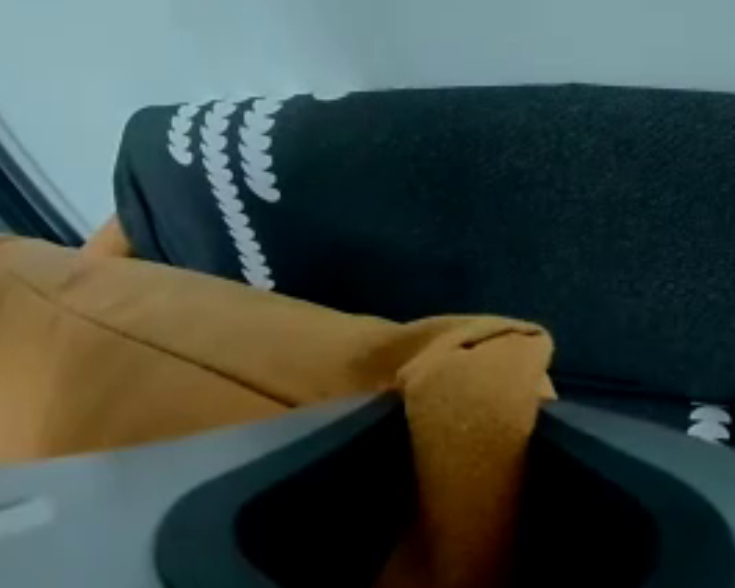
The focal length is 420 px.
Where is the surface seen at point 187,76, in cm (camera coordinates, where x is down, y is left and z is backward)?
(-25.0, 22.8, -46.0)

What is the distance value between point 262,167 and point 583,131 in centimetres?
30.0

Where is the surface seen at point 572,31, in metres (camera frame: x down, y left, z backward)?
(-0.185, -0.141, -0.235)

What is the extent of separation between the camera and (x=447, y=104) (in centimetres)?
29.3

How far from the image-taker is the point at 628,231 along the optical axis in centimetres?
26.1

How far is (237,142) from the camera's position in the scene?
0.413m

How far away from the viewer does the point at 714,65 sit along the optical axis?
0.199 metres

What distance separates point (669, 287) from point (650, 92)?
0.150 metres

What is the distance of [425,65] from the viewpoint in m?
0.314

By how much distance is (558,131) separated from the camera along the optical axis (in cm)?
25.6

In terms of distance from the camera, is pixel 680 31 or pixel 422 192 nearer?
pixel 680 31

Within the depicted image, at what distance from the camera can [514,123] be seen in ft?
0.887

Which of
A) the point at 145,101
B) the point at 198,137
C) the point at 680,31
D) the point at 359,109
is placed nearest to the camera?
the point at 680,31

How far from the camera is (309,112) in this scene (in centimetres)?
35.8

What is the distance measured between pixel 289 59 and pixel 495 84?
0.672 ft

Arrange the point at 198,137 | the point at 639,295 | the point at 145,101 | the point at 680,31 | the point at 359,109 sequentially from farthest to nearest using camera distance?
the point at 145,101
the point at 198,137
the point at 359,109
the point at 639,295
the point at 680,31

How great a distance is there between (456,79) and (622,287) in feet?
0.721

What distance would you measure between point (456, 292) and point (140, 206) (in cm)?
46.5

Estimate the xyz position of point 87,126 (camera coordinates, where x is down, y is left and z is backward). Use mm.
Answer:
(-281, 531, -697)

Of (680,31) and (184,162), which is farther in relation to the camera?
(184,162)

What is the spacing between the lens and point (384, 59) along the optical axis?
1.076 feet

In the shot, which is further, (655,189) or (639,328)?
(639,328)

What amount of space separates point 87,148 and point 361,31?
721 mm
